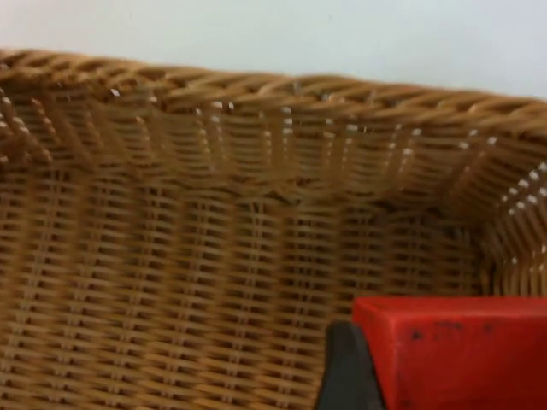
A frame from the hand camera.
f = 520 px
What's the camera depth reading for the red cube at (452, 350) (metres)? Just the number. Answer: 0.083
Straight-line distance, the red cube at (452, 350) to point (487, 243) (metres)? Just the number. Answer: 0.150
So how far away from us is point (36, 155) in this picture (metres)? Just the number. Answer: 0.246
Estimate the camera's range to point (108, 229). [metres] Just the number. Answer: 0.242
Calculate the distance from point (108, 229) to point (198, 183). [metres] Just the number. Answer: 0.047
